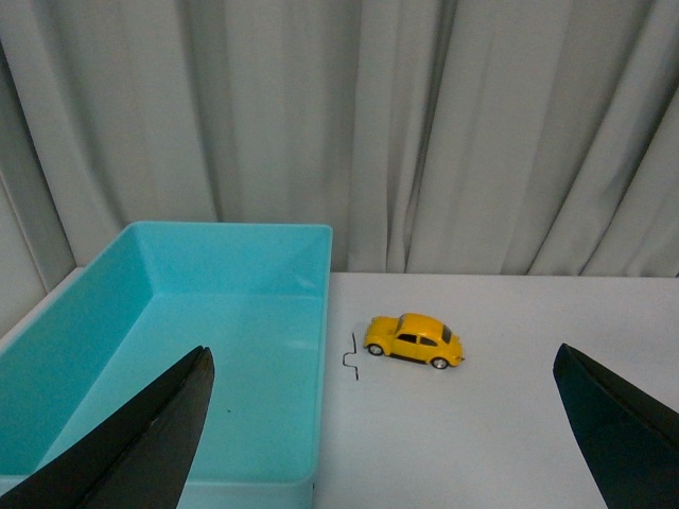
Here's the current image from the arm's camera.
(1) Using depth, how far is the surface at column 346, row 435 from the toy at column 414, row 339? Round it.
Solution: 5 in.
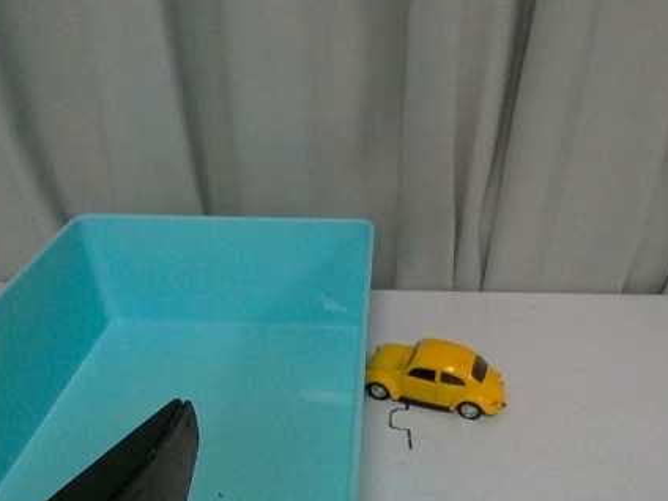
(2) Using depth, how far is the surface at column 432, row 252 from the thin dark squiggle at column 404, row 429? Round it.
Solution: 7 in.
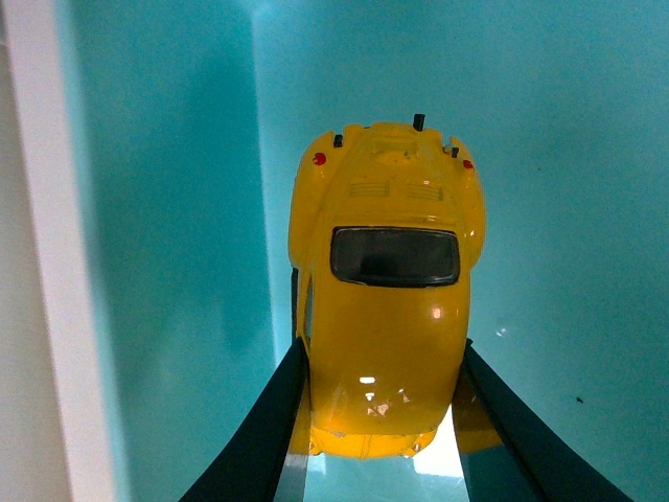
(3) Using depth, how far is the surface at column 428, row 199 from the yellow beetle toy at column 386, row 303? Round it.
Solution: 1 in.
